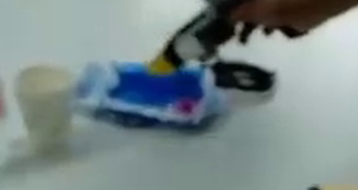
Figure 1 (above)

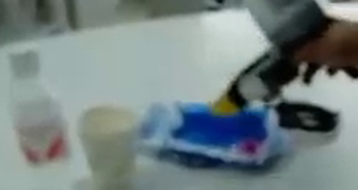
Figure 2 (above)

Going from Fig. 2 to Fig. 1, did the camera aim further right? yes
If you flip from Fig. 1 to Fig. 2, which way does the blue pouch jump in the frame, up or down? down
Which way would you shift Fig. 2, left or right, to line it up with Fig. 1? left
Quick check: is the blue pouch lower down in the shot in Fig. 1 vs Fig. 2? no
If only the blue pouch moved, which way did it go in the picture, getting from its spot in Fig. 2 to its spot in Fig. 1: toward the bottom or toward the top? toward the top
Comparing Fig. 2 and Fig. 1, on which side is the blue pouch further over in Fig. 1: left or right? left
